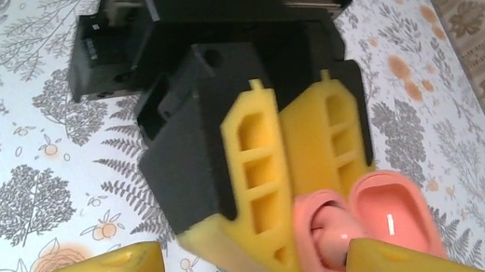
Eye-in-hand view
Prompt: Left or right: which direction should I push the coral-pink charging case @ column 386, row 202 to close its gap with the photo's centre line?
Response: left

Prompt: Which way should the earbud @ column 335, row 225 slide to reach the nearer side edge of the photo, left or right?
Response: right

